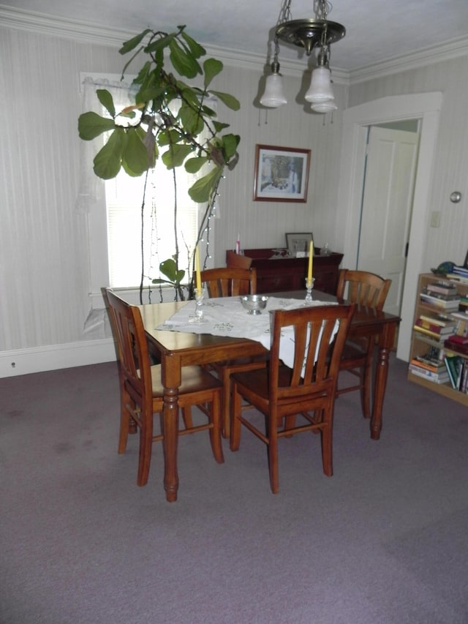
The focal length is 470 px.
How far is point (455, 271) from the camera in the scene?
3428 millimetres

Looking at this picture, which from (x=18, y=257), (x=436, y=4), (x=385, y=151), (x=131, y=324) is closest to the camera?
(x=131, y=324)

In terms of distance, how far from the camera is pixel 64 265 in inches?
145

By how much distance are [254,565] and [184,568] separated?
0.28 metres

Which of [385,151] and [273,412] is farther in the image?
[385,151]

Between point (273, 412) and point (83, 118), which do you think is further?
point (83, 118)

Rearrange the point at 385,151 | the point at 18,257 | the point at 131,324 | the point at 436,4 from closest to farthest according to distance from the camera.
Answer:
the point at 131,324
the point at 436,4
the point at 18,257
the point at 385,151

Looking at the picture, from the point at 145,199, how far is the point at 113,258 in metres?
0.55

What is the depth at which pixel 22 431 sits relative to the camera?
111 inches

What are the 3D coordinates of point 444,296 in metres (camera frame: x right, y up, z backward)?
(1.54, 0.11, -3.43)

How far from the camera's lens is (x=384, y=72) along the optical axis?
13.5 ft

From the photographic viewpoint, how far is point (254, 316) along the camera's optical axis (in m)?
2.57

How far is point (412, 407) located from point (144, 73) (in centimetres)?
292

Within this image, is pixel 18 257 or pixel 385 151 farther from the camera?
pixel 385 151

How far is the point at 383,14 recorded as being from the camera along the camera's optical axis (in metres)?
3.05

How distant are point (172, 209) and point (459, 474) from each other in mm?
2828

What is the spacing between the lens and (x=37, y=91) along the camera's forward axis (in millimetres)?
3346

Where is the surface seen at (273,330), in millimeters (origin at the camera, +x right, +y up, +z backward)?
(173, -79, -2041)

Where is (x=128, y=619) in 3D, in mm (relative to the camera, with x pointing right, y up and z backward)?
(-365, -1061, -1627)

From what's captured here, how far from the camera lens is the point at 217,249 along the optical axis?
13.9 ft

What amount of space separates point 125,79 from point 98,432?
2588mm

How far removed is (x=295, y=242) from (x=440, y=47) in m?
1.91

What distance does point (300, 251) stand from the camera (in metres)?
4.51
